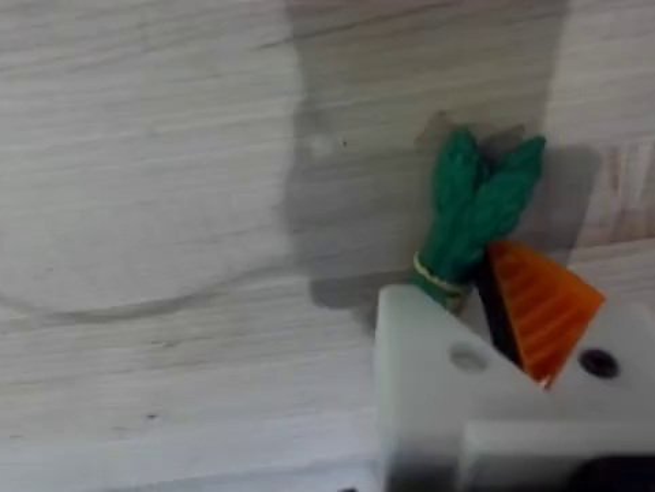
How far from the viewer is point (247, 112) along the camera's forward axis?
165 mm

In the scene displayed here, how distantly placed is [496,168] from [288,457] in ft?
0.59

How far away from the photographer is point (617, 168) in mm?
178

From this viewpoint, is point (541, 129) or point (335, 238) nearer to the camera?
point (541, 129)

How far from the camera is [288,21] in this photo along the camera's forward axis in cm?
14.9

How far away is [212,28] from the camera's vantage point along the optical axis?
0.15 m

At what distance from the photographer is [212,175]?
176 millimetres

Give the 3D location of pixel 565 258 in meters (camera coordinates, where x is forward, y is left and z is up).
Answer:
(0.199, -0.098, -0.005)

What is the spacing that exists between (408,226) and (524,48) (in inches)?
2.80

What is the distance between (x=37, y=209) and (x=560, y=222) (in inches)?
7.56

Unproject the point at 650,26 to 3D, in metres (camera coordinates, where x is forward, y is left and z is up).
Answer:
(0.152, -0.102, 0.069)

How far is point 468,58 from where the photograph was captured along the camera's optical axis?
155 millimetres

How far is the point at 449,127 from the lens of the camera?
16.7 centimetres

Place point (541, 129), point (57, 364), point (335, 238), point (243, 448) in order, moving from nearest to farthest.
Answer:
point (541, 129) → point (335, 238) → point (57, 364) → point (243, 448)

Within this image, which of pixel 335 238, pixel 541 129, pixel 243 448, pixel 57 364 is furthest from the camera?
pixel 243 448

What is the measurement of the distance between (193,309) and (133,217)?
0.04m

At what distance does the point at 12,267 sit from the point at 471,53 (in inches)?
7.07

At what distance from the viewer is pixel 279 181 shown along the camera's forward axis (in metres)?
0.18

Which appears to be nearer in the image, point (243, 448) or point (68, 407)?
point (68, 407)

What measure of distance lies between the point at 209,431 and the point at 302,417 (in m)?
0.05

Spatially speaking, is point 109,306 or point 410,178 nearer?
point 410,178

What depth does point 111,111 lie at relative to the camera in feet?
0.54

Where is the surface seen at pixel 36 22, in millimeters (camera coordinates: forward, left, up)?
(148, 83, 64)
